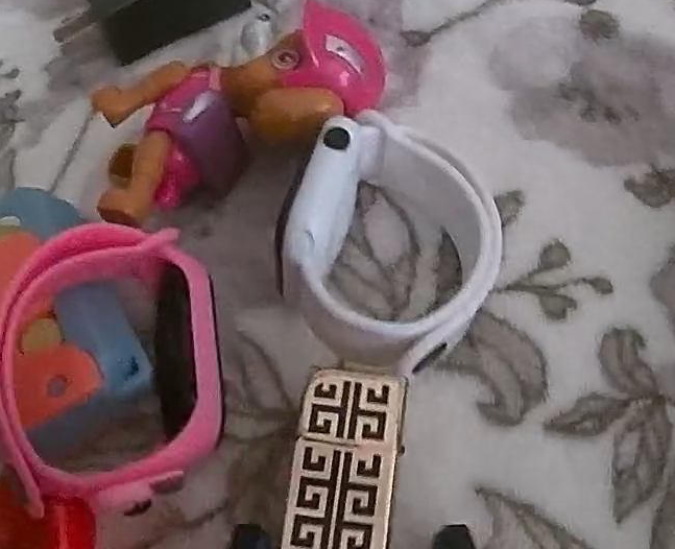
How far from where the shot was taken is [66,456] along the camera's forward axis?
13.4 centimetres

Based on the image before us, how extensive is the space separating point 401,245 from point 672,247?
73 mm

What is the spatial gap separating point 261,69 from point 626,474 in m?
0.129

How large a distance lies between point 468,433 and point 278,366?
1.78 inches

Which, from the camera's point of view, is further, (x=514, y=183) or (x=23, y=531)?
(x=514, y=183)

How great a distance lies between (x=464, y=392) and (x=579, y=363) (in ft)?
0.093

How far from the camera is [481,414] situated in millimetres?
135

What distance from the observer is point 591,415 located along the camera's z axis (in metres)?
0.132

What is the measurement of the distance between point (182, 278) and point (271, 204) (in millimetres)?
42

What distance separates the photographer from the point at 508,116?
0.181m

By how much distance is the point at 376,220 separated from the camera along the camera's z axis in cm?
16.4

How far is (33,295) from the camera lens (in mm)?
124

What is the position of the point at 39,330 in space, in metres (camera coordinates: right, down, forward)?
(-0.066, 0.011, 0.132)

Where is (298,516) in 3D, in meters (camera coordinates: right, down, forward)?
(-0.007, 0.044, 0.112)

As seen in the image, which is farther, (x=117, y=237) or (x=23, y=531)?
(x=117, y=237)

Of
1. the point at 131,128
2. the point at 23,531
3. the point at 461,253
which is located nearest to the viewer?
the point at 23,531

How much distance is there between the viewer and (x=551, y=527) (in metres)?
0.120

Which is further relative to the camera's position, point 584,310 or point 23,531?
point 584,310

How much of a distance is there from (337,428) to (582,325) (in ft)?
0.215

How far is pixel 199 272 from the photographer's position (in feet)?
0.446

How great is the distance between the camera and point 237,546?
10.5 centimetres

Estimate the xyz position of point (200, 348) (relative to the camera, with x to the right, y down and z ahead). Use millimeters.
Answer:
(-28, 15, 129)

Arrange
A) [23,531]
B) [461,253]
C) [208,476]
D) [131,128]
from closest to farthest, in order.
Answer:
[23,531] → [208,476] → [461,253] → [131,128]
